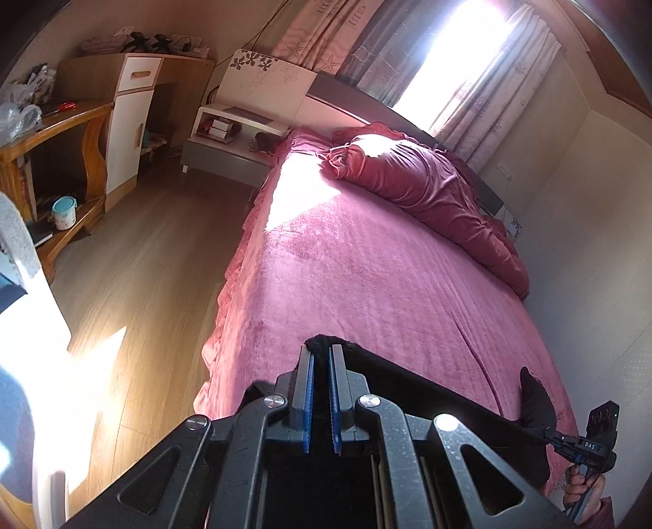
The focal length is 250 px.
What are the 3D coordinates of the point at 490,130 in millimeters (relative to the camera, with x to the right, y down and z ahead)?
(1305, -1183, 1324)

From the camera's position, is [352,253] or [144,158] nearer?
[352,253]

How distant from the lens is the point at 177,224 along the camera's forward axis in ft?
3.285

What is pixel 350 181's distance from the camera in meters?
0.910

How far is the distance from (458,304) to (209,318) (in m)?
0.796

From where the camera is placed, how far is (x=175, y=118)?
4.221 feet

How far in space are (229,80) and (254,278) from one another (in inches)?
59.52

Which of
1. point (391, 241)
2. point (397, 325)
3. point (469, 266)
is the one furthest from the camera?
point (469, 266)

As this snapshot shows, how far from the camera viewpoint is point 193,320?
0.759 meters

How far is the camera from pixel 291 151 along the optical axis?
0.942 m

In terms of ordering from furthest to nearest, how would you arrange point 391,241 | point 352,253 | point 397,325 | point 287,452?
point 391,241 > point 352,253 > point 397,325 > point 287,452

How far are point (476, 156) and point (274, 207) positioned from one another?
1.826m

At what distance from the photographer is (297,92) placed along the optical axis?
3.938 feet

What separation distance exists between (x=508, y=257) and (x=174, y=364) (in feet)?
5.460

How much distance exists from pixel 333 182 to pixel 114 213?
1.008 metres

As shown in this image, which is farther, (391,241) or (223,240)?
(223,240)

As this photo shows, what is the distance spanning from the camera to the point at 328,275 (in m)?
0.467

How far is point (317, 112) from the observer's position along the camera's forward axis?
1.294 m

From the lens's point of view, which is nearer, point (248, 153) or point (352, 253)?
point (352, 253)

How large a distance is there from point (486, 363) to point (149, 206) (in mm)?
1462

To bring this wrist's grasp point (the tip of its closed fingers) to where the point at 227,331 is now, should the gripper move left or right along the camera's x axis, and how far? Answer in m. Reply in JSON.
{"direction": "left", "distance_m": 0.170}

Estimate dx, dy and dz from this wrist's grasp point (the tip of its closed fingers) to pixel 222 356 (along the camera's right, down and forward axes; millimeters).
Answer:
(-166, 89, 260)

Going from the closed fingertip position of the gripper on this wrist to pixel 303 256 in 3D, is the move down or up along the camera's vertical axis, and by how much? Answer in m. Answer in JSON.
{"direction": "up", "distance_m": 0.086}

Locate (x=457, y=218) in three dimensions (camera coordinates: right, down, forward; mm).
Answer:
(648, -311, 1028)

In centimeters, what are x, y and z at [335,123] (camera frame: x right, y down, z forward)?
(9.8, -101.2, 134.0)

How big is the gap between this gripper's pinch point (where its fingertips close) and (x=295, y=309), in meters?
0.255

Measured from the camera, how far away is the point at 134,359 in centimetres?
56.7
